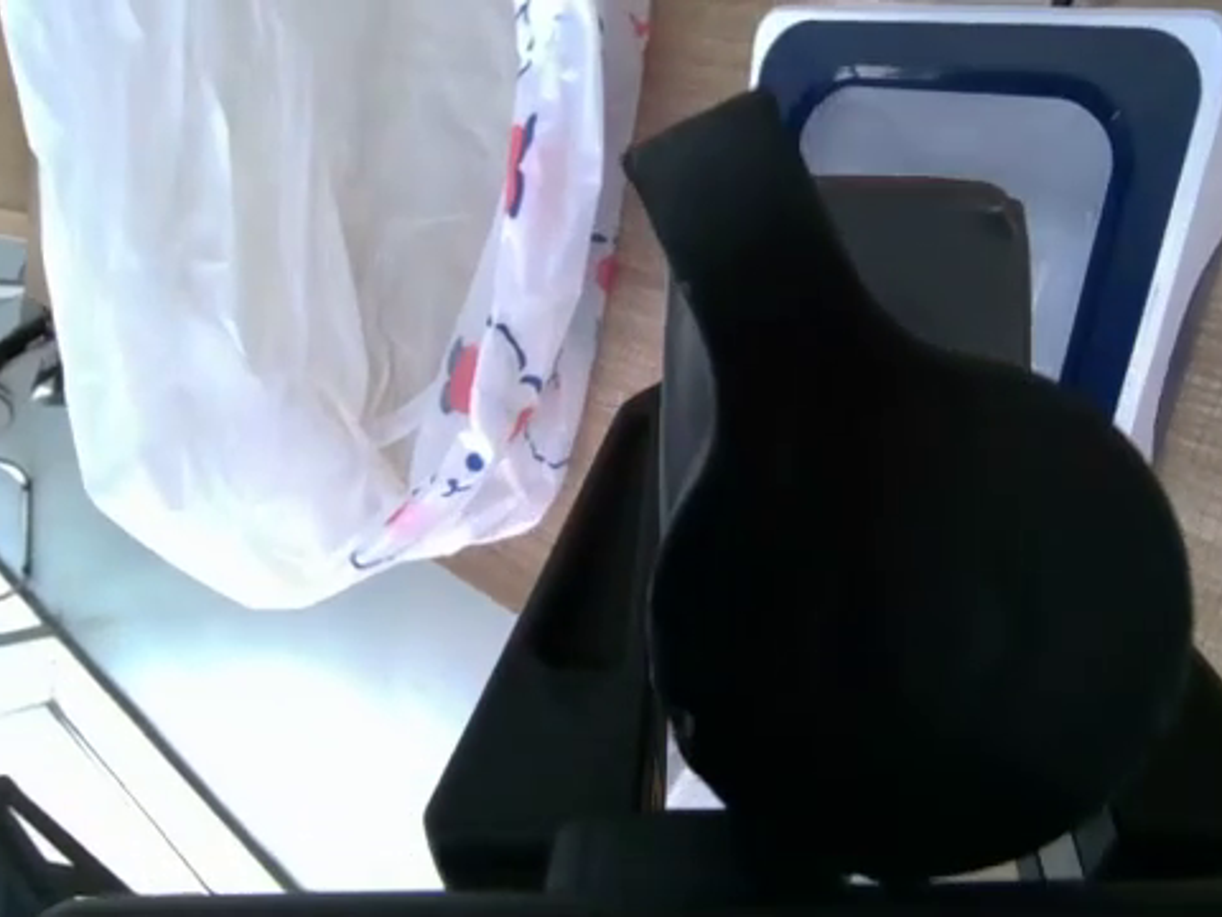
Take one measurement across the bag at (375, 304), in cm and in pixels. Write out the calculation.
Actual size ≈ 19.0 cm
Edges: (54, 304), (602, 304)
Size in the image = 602 - 54 = 548 px
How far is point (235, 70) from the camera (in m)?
0.317
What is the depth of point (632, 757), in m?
0.074
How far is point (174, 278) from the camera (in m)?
0.300
